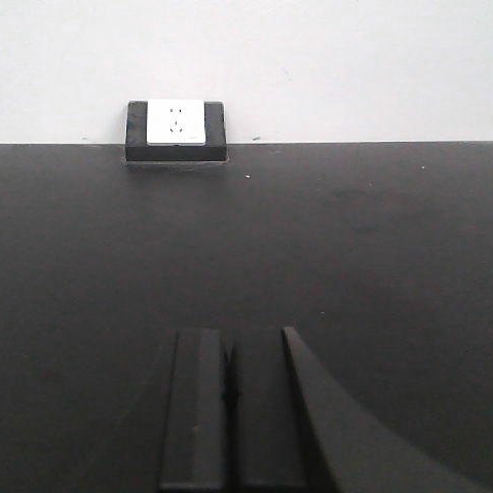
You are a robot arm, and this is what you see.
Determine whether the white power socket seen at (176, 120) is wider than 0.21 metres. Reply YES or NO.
NO

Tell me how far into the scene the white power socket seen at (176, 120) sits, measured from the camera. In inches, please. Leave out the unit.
29.5

